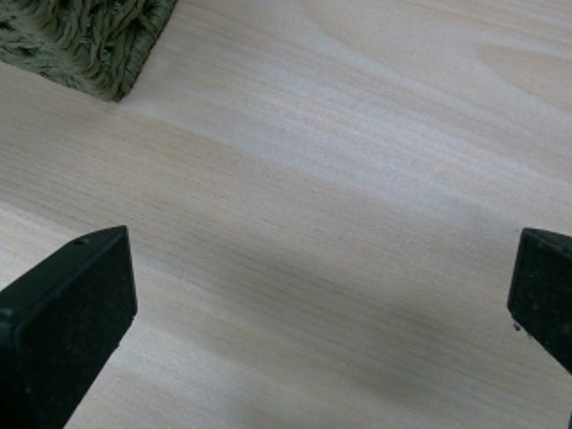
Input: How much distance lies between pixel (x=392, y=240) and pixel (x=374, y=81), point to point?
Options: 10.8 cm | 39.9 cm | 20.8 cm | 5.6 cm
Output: 5.6 cm
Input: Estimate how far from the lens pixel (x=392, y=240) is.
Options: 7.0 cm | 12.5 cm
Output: 12.5 cm
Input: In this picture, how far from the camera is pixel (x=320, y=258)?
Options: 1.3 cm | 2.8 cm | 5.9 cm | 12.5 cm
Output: 12.5 cm
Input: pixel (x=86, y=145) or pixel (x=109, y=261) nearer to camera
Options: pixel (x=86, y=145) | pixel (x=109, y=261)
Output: pixel (x=109, y=261)
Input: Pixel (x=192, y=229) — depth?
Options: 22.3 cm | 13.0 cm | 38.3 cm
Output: 13.0 cm
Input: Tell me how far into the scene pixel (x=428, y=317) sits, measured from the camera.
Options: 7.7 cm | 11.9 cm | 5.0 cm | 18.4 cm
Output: 11.9 cm
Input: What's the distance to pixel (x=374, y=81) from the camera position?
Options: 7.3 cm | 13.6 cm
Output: 13.6 cm
